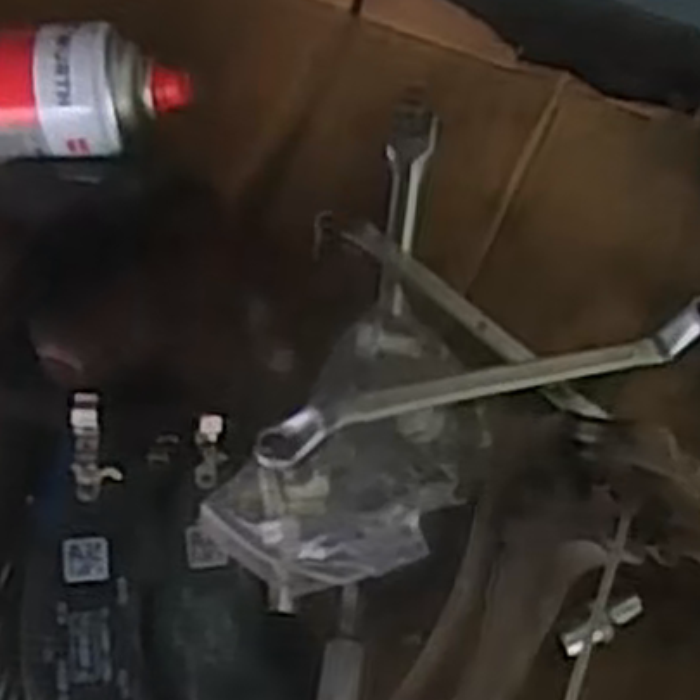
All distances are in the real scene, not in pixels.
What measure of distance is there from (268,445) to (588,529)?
0.136 m

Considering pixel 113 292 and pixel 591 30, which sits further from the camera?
pixel 591 30

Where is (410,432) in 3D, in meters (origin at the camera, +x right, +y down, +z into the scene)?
(0.025, 0.035, 0.553)

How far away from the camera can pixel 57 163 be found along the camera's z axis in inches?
25.62

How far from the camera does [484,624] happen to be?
0.536 m

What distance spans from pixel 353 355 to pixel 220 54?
0.736 feet

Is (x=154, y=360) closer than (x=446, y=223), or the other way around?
(x=154, y=360)

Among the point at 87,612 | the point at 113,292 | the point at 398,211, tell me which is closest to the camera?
the point at 87,612

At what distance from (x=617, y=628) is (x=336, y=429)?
148 millimetres

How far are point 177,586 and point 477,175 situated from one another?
0.248 m

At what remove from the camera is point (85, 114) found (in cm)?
63.7

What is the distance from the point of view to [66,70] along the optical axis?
632 millimetres

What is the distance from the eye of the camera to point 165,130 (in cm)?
67.0

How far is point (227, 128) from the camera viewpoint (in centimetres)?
67.7

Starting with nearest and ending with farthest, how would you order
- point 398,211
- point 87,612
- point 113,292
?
point 87,612, point 113,292, point 398,211

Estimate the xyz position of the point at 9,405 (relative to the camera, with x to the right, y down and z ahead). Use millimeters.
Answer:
(-140, 23, 567)

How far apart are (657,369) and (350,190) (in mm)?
176

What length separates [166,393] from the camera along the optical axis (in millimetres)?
555

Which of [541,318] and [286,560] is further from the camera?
[541,318]

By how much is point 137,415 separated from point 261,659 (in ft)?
0.367

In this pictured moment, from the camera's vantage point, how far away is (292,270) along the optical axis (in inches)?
24.53

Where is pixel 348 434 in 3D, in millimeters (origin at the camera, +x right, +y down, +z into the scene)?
(0, 35, 555)

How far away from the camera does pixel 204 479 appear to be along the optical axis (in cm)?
54.2
